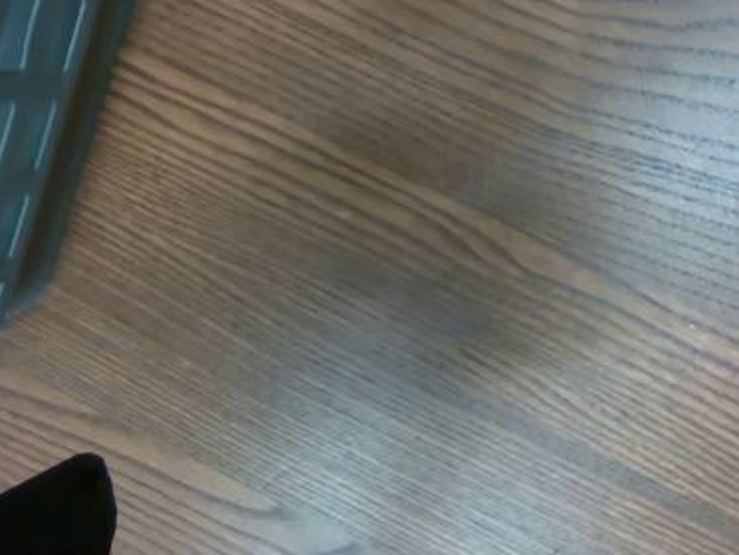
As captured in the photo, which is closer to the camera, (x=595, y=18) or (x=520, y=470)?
(x=595, y=18)

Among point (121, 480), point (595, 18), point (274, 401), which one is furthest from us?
point (121, 480)

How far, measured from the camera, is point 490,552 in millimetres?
286

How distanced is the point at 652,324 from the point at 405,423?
0.112 meters

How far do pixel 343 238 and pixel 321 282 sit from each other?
0.021 m

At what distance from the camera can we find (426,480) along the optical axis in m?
0.285

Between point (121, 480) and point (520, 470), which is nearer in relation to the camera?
point (520, 470)

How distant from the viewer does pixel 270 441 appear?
11.78 inches

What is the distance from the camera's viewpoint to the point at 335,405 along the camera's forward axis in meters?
0.288

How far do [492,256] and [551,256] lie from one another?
0.078 ft

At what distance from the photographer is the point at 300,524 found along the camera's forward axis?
305 mm

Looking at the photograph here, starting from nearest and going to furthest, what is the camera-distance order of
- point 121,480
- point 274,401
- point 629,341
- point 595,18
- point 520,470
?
1. point 595,18
2. point 629,341
3. point 520,470
4. point 274,401
5. point 121,480

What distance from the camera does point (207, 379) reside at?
30.0 centimetres

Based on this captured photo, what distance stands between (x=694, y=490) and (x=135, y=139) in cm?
27.8

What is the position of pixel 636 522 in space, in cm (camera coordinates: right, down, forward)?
(11.5, 10.5, 26.6)

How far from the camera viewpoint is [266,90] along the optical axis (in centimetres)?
26.4

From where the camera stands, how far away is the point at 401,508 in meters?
0.291

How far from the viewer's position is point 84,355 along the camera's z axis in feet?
1.023

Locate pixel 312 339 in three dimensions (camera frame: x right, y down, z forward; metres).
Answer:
(-0.024, 0.027, 0.283)

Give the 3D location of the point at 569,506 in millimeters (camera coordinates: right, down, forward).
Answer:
(87, 99, 272)

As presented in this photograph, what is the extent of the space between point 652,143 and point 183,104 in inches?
7.44

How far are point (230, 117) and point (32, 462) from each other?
198 millimetres

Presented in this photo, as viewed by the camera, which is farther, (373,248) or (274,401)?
(274,401)
